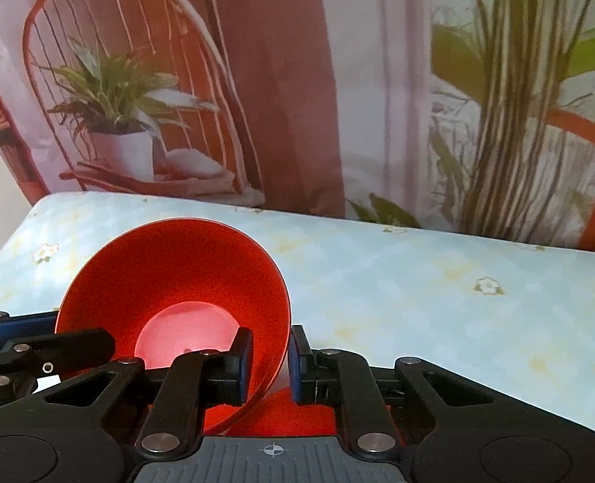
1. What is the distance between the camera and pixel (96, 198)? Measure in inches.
Around 18.6 inches
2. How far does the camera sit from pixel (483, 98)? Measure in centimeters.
Around 28.0 centimeters
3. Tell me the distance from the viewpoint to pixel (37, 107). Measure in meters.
Around 0.505 meters
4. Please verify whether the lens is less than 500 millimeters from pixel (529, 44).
Yep
